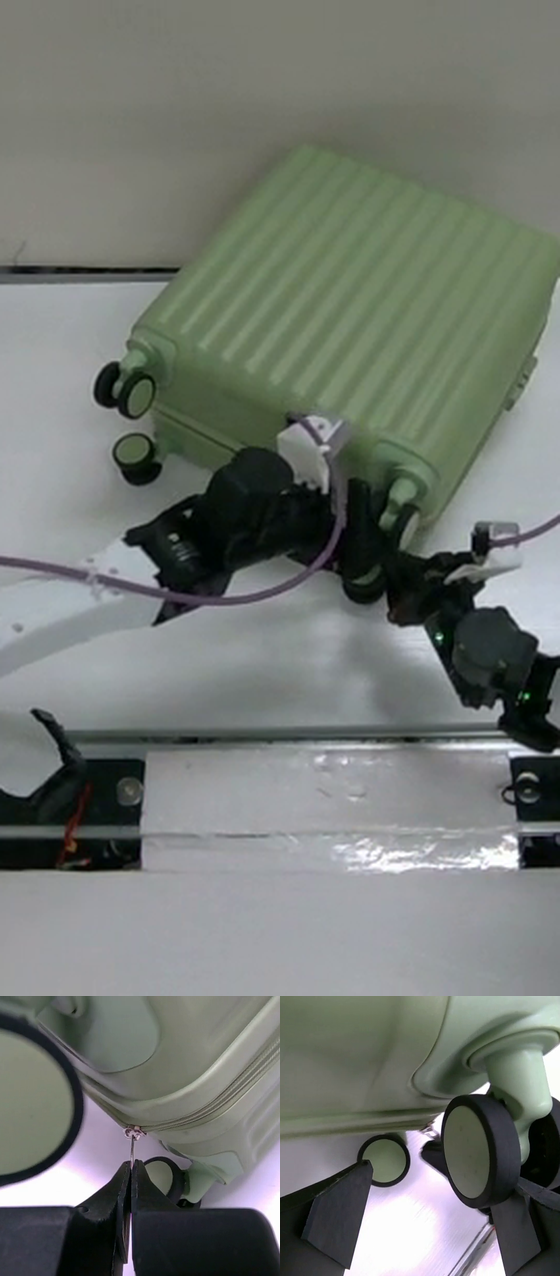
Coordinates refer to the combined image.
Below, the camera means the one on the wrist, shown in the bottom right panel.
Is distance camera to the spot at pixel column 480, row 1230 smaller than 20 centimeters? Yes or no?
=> no
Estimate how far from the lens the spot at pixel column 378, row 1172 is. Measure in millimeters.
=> 259 millimeters
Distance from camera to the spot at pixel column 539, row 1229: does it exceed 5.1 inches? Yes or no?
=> no
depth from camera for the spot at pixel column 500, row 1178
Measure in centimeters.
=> 9.4 centimeters
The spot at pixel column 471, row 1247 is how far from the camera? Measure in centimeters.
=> 31.2 centimeters
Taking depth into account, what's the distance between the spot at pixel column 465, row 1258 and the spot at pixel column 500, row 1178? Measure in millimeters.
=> 263 millimeters
